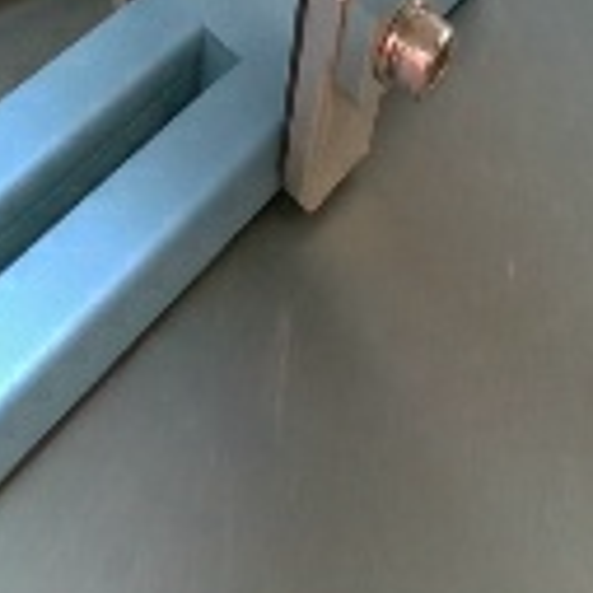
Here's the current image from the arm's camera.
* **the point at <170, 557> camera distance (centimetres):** 11
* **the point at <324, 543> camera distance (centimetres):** 12
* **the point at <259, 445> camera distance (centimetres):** 12
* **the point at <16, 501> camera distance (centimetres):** 11
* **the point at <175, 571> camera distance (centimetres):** 11
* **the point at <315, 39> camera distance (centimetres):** 11
